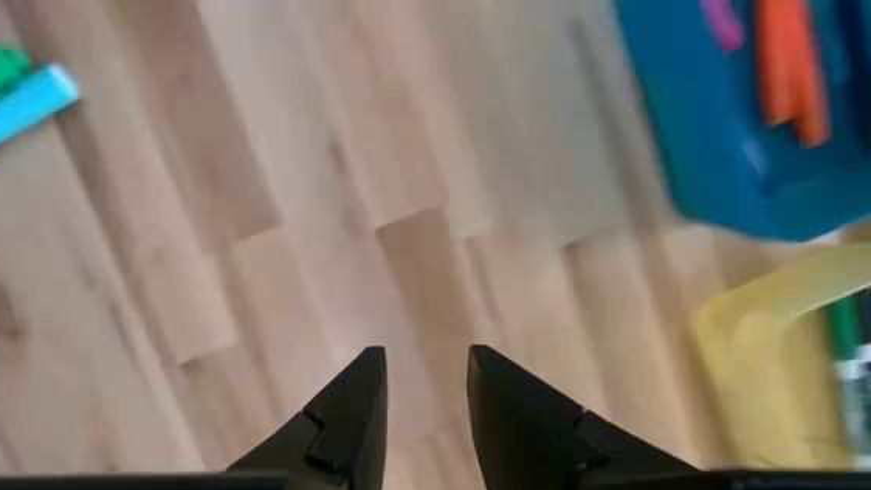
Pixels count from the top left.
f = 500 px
How does the arm need to move the fingertips, in the gripper frame, to reach the blue bin at (x=780, y=191)? Answer in a sentence.
Getting the fingertips onto the blue bin at (x=780, y=191) requires moving 21.0 centimetres to the right, 0.4 centimetres up and 18.2 centimetres forward.
What's the range from the camera to the yellow bin at (x=758, y=324)? Answer in a sentence.
In this image, the depth of the yellow bin at (x=758, y=324) is roughly 23.7 centimetres.
Would the gripper have to move left or right to meet the yellow bin at (x=758, y=324)? Answer in a sentence.
To reach the yellow bin at (x=758, y=324), the hand has to go right.
